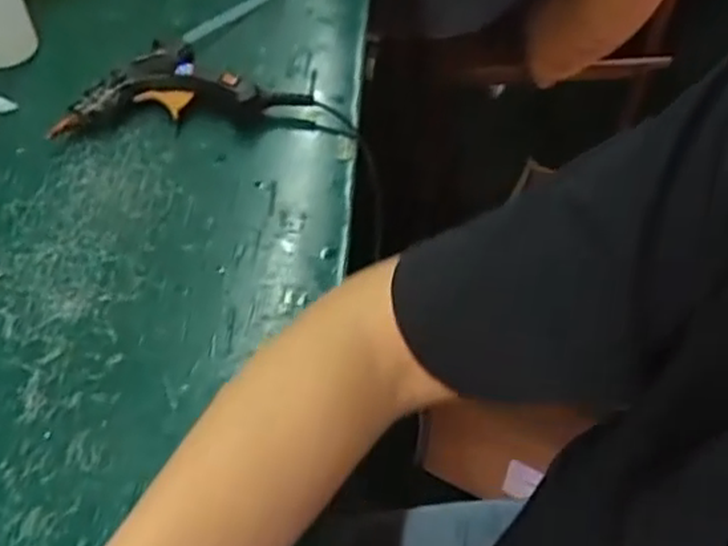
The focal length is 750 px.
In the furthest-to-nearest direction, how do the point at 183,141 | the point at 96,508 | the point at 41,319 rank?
the point at 183,141 > the point at 41,319 > the point at 96,508

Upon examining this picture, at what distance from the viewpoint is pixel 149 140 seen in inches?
20.39

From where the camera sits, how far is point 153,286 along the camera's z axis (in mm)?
442

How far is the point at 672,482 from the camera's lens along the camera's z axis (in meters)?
0.262

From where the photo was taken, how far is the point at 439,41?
1.211 m

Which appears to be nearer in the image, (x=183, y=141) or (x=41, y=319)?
(x=41, y=319)

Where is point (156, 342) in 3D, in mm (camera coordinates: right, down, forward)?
(-118, 39, 419)

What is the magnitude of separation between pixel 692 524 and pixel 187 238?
31.9 cm

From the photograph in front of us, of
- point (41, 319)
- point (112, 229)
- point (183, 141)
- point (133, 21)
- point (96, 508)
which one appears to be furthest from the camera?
point (133, 21)

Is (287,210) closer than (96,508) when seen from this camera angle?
No

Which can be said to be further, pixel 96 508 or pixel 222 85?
pixel 222 85

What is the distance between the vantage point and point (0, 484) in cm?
36.8

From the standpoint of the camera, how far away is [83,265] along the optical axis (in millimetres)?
450

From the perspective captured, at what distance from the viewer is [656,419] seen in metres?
0.265

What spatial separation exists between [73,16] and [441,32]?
2.360 feet

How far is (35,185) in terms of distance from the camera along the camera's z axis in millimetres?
487

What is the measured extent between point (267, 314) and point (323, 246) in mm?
59

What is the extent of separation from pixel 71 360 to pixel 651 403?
0.300m

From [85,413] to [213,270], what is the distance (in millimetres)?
111

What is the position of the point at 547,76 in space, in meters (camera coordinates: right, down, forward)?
(0.293, -0.315, 1.195)

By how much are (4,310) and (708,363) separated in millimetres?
372

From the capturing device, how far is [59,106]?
537 millimetres

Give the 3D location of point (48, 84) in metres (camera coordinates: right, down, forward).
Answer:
(-0.239, -0.143, 0.553)
